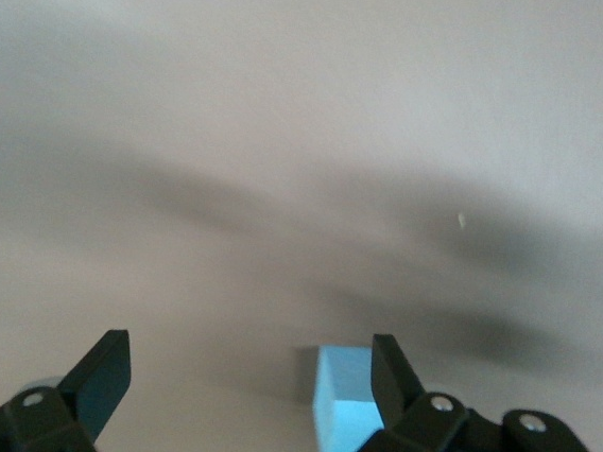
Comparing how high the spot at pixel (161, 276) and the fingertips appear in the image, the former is higher.
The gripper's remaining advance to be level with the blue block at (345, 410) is 0.078 m.
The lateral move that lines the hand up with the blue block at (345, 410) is 0.052 m right.
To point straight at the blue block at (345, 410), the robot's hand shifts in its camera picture down.
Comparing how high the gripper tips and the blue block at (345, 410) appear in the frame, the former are higher.
